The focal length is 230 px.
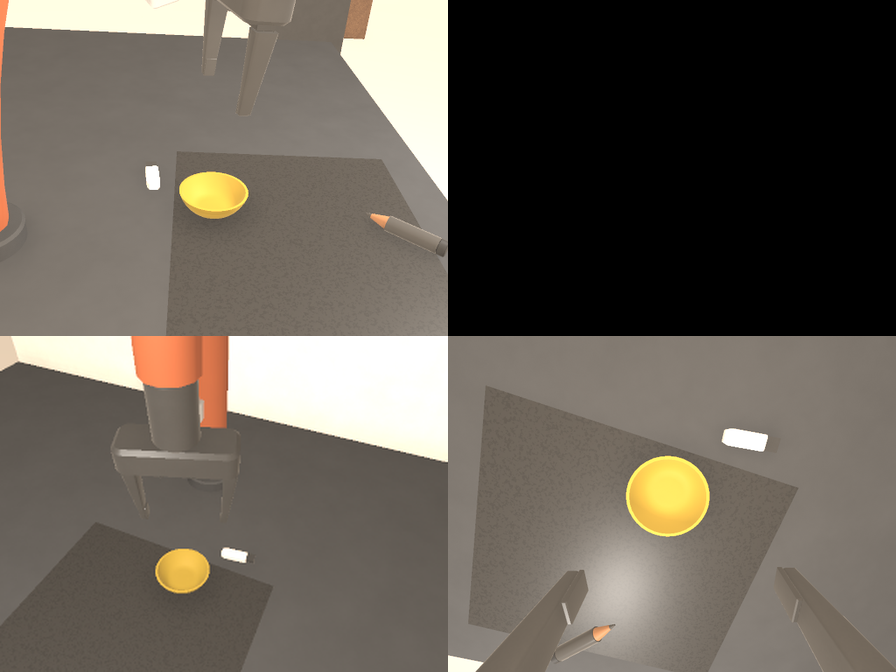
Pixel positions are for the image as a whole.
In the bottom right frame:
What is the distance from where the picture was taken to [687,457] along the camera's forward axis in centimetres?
23.6

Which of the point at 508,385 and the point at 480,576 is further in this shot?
the point at 480,576

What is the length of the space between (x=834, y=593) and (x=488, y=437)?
1.391 ft

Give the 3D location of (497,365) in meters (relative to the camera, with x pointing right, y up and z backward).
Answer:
(-0.159, 0.126, -0.212)

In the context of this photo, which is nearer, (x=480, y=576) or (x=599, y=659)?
(x=480, y=576)

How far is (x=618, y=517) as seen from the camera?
10.06 inches

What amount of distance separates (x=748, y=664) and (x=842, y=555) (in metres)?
0.19

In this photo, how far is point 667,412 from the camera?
225 millimetres

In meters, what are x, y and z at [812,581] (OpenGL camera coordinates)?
(0.170, -0.095, -0.282)

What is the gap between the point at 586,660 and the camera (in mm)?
318

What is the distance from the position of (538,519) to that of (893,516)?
39.1cm

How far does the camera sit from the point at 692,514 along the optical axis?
239 millimetres

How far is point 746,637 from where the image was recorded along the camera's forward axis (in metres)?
0.31

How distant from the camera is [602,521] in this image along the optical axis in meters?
0.26

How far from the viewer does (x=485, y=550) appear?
0.27m

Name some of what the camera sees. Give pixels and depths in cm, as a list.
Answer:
- bowl (667, 495): 24.4 cm
- marker (580, 643): 28.6 cm
- plug (750, 440): 22.2 cm

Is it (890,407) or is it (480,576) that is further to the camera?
(480,576)

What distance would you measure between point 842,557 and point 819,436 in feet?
0.48
